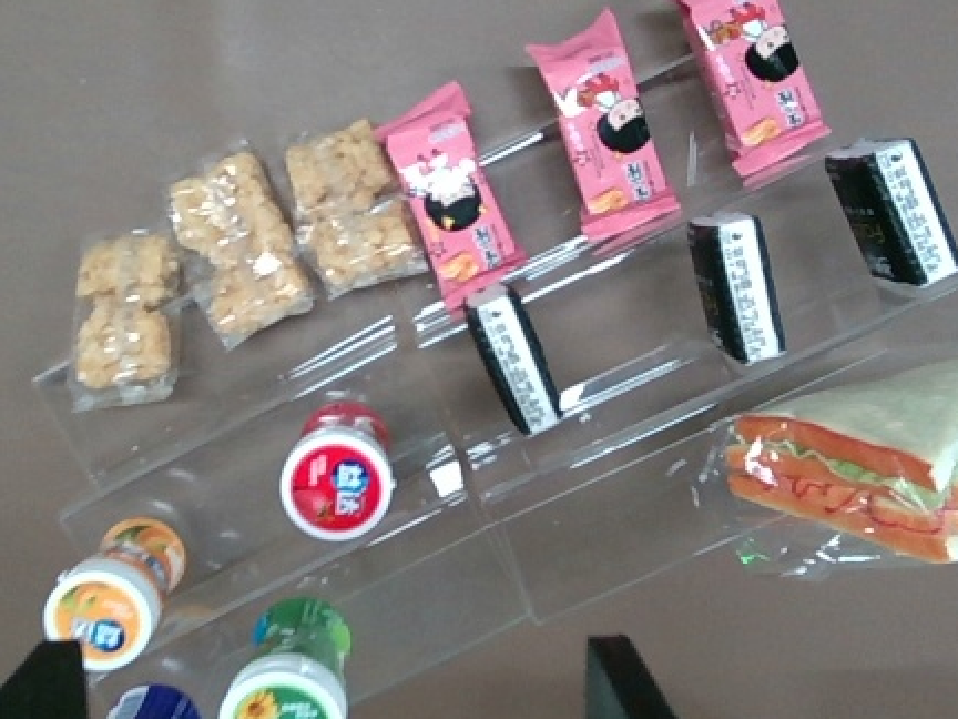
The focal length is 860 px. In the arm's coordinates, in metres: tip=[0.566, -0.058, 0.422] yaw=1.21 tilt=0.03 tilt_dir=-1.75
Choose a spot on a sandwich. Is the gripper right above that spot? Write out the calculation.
Sandwich: pixel (903, 460)
Where the gripper would land: (404, 347)
Error right in the picture ≈ 0.204 m
Error up in the picture ≈ -0.020 m
Picture right, in the arm's axes = (cos(yaw), sin(yaw)) = (cos(1.21), sin(1.21)) = (0.353, 0.936)
Picture up, in the arm's axes = (-sin(yaw), cos(yaw)) = (-0.936, 0.353)
Move = error right × picture right + error up × picture up = 0.204 × (0.353, 0.936) + (-0.020) × (-0.936, 0.353) = (0.091, 0.184) m
Goal = tip + move = (0.566, -0.058) + (0.091, 0.184) = (0.657, 0.126) m
Distance to move = √(0.091² + 0.184²) = 0.205 m
Lined up (within 0.02 m)? 0.205 ≥ 0.02, so no
